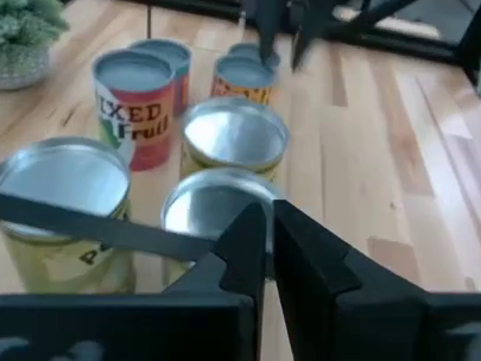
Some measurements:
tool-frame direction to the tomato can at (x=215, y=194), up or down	down
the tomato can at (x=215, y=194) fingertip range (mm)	101
